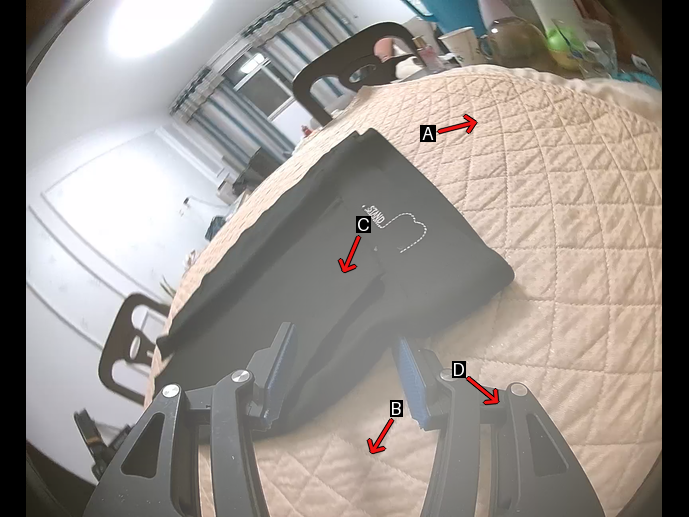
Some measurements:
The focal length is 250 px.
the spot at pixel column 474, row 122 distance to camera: 18.4 cm.
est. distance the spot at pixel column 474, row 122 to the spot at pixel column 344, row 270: 19.4 cm.
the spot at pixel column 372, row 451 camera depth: 9.4 cm.
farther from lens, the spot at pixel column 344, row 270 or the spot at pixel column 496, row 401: The spot at pixel column 344, row 270.
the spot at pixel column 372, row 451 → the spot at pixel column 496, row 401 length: 6.6 cm.
